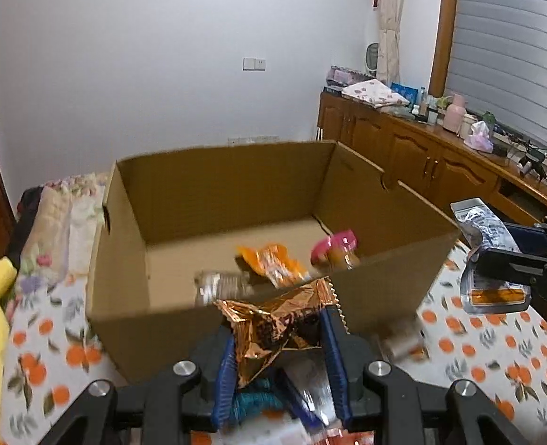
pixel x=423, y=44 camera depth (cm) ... 155.9
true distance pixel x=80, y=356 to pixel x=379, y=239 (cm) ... 35.8
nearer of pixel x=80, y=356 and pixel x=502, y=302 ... pixel x=502, y=302
